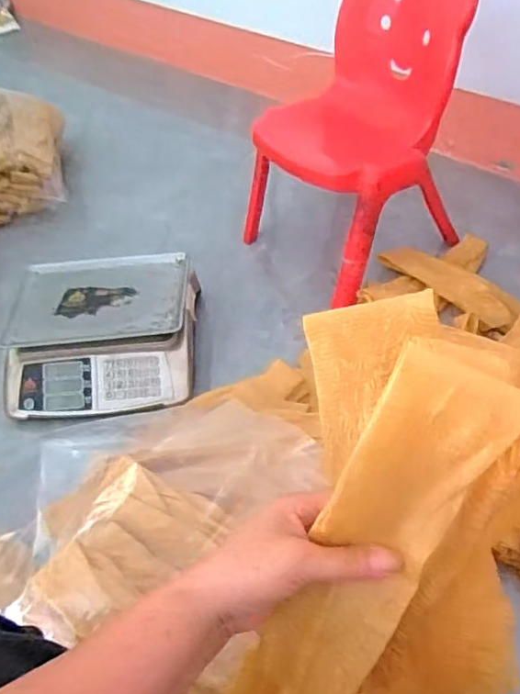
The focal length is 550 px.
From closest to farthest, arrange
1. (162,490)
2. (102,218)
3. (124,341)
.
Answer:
1. (162,490)
2. (124,341)
3. (102,218)

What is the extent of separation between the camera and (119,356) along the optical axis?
1075mm

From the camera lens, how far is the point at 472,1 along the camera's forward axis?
99.9cm

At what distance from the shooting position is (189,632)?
305mm

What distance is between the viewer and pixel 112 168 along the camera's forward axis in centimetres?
163.2

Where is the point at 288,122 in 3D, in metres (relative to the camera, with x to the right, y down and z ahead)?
(0.071, -0.489, 1.297)

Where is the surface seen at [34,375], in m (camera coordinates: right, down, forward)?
(-0.418, 0.063, 1.107)

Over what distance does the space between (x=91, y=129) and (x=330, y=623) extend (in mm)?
1844

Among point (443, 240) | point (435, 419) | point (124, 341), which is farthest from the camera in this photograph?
point (443, 240)

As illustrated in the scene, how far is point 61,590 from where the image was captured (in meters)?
0.640

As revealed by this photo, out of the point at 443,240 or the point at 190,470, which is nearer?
the point at 190,470

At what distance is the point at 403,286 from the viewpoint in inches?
45.16

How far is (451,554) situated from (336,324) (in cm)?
16.4

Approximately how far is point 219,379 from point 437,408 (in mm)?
974

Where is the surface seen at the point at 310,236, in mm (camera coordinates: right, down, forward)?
(136, -279, 1466)

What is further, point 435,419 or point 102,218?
point 102,218

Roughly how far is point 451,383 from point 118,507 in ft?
1.821

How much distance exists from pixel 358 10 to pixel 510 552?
3.481 ft

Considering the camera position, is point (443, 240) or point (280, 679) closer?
point (280, 679)

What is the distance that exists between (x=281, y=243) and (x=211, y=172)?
0.341 metres

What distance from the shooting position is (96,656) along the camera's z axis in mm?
299

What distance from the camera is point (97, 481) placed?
77.6 cm

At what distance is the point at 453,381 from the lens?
266 mm
